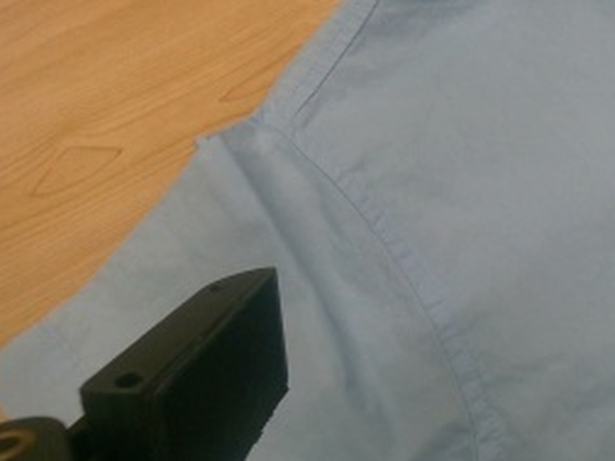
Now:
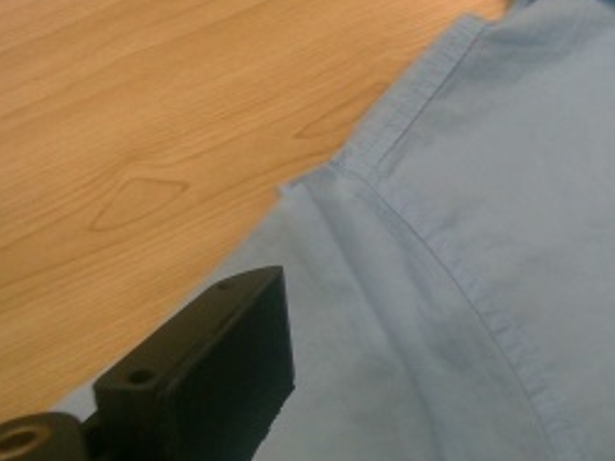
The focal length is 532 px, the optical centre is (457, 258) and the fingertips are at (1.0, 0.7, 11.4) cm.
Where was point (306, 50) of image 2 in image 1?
[228, 19]
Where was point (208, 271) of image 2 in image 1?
[138, 223]
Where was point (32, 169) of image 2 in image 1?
out of view
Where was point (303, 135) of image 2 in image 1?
[228, 98]
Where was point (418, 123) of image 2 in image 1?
[331, 78]
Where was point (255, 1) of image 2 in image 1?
out of view
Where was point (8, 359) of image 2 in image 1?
out of view
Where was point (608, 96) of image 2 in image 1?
[507, 44]
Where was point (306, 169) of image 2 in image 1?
[226, 125]
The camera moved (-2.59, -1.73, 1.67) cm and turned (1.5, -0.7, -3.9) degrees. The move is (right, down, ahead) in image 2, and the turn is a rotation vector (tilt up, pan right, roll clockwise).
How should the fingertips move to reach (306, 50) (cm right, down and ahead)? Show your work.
Match in image 1: (228, 19)
Lens distortion: small
Corrected for the turn = (228, 19) rotated by (-1.5, 0.7, 3.9) degrees = (254, 22)
Parallax in x = 254 - 306 = -52 px
Pixels from centre = 254 - 457 = -203 px
Depth = (focal length * move right - pixels from centre * move ahead) / parallax = (532 * (-2.59) - (-203) * 1.67) / (-52) = (-1377.88 - (-339.01)) / (-52) = -1038.87 / (-52) = 20.0 cm
Right of the camera = (x - centre x) * depth / focal length = (306 - 457) * 20.0 / 532 = -5.7 cm
Down from the camera = (y - centre y) * depth / focal length = (50 - 258) * 20.0 / 532 = -7.8 cm
Offset = (right, down, depth) - fingertips = (-5.7, -7.8, 20.0) - (1.0, 0.7, 11.4) = (-6.7, -8.5, 8.6) cm
If I closed now, would that point be between the fingertips? no
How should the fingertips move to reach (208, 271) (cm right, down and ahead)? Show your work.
Match in image 1: (138, 223)
Lens distortion: small
Corrected for the turn = (138, 223) rotated by (-1.5, 0.7, 3.9) degrees = (150, 216)
Parallax in x = 150 - 208 = -58 px
Pixels from centre = 150 - 457 = -307 px
Depth = (focal length * move right - pixels from centre * move ahead) / parallax = (532 * (-2.59) - (-307) * 1.67) / (-58) = (-1377.88 - (-512.69)) / (-58) = -865.19 / (-58) = 14.9 cm
Right of the camera = (x - centre x) * depth / focal length = (208 - 457) * 14.9 / 532 = -7.0 cm
Down from the camera = (y - centre y) * depth / focal length = (271 - 258) * 14.9 / 532 = 0.4 cm
Offset = (right, down, depth) - fingertips = (-7.0, 0.4, 14.9) - (1.0, 0.7, 11.4) = (-8.0, -0.3, 3.5) cm
If I closed now, would that point be between the fingertips? no
